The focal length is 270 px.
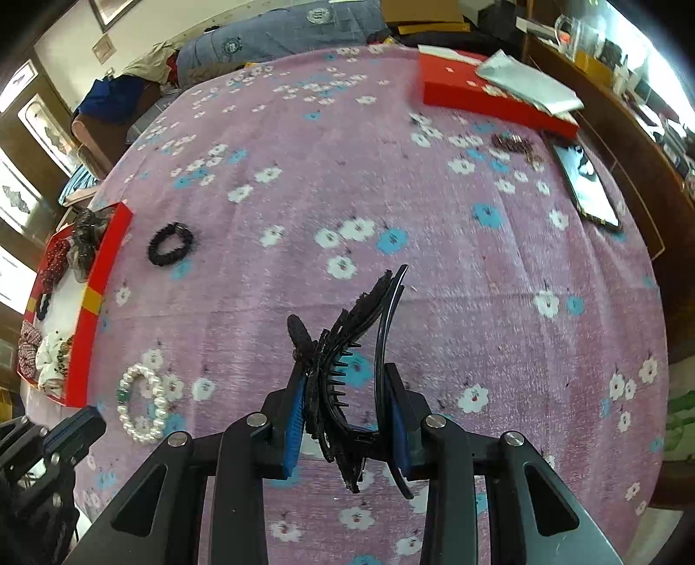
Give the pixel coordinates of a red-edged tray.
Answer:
[98,296]

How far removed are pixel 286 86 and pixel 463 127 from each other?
30.0 cm

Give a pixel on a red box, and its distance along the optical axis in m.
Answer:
(478,96), 0.231 m

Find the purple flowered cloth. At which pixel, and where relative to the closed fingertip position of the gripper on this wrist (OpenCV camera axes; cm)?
(435, 261), offset (6.5, -6.4, 5.5)

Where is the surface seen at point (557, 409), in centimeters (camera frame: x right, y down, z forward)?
(15.1, 7.7, 13.1)

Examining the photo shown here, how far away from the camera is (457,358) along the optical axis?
0.157 metres

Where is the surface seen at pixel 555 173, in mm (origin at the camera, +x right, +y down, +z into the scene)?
(242, -144, 206)

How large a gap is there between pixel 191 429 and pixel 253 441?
0.136 m

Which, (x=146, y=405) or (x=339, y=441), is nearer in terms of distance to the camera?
(x=339, y=441)

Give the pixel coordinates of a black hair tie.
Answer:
(170,244)

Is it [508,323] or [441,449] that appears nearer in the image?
[441,449]

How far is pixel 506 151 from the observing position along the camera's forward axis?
223 millimetres

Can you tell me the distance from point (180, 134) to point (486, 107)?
48.4 cm

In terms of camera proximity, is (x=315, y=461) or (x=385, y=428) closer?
(x=385, y=428)

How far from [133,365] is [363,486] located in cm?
21.8

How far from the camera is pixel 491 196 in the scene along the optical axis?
0.201 meters

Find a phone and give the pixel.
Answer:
(587, 187)

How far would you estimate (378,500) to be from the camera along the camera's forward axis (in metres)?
0.130

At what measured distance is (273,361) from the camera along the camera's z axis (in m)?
0.172

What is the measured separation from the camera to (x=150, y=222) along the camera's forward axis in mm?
250

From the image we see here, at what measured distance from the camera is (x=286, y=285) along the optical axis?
0.192 meters

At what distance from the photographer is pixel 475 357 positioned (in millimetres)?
156
